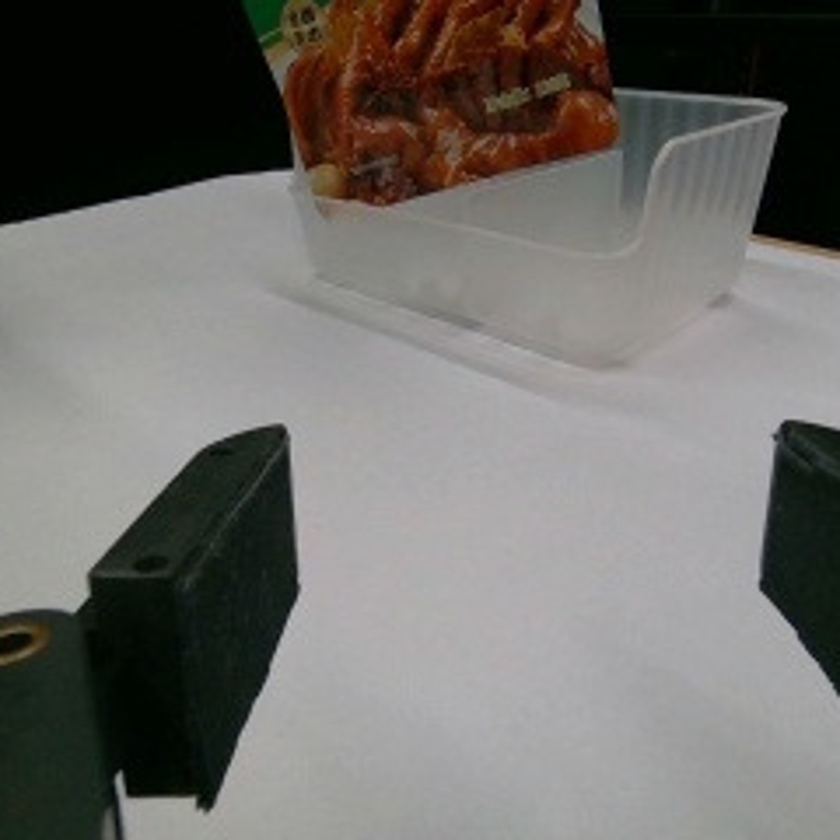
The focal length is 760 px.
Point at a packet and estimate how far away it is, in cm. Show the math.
Pixel: (446, 92)
Opposite edges: (285, 101), (610, 101)
Apparent size = 610 - 285 = 325 px
True size ≈ 16.5 cm
Distance from the camera = focal length * true size / apparent size = 760 * 16.5 / 325 = 38.6 cm
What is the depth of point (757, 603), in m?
0.207
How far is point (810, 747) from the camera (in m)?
0.168
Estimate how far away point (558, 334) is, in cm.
33.2
